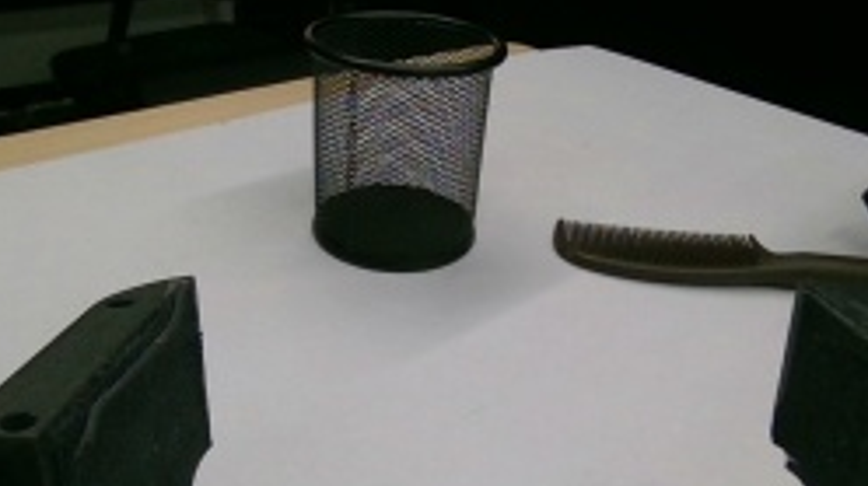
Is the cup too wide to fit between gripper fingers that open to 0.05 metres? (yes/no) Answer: yes
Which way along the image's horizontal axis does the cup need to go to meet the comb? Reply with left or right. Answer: right
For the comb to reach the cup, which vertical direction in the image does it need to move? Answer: up
